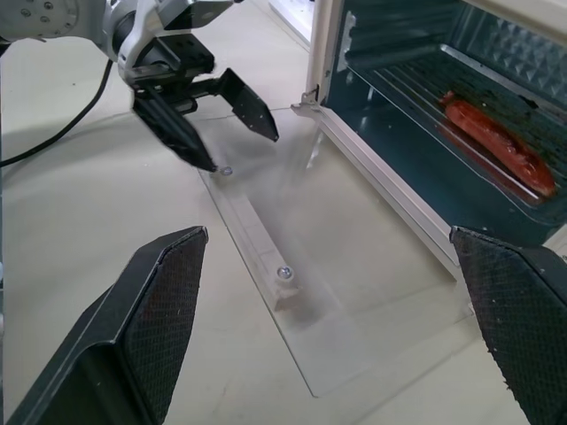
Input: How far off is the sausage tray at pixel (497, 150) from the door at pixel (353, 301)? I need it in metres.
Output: ~0.163 m
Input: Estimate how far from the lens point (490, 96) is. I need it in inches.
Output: ~13.4 in
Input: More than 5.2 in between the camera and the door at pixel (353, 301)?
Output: yes
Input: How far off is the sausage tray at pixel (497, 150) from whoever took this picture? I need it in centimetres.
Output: ~27.3 cm
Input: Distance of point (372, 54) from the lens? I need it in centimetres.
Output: ~34.5 cm
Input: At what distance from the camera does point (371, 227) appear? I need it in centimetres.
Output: ~31.4 cm
